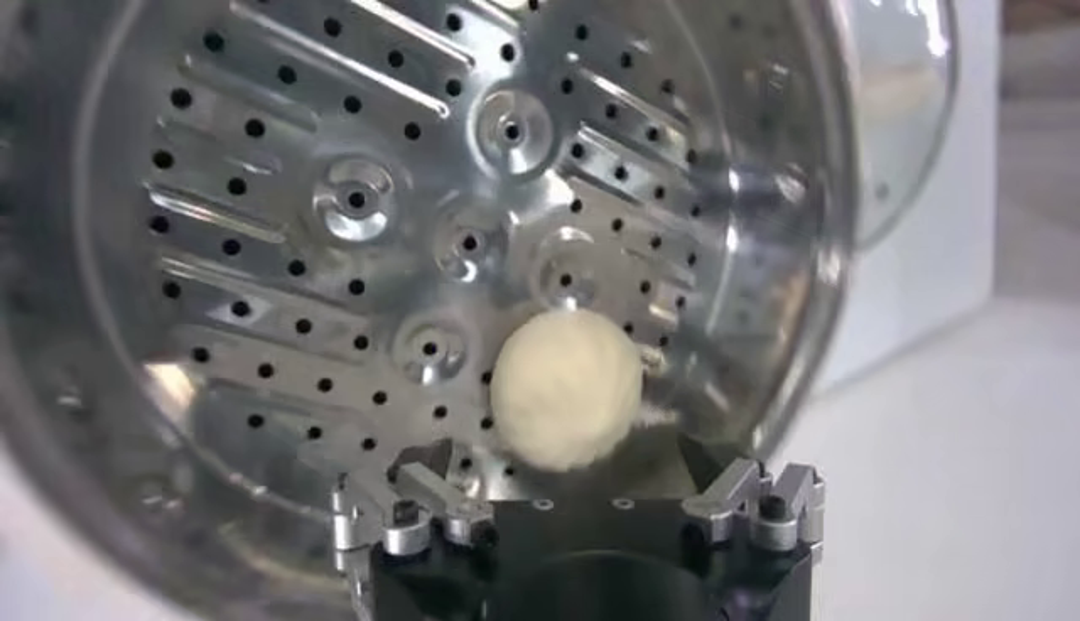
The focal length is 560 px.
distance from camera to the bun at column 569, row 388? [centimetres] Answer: 23.9
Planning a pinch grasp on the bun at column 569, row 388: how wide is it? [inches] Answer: 2.7
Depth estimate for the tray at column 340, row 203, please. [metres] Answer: 0.221
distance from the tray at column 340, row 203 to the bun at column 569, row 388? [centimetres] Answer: 12.1
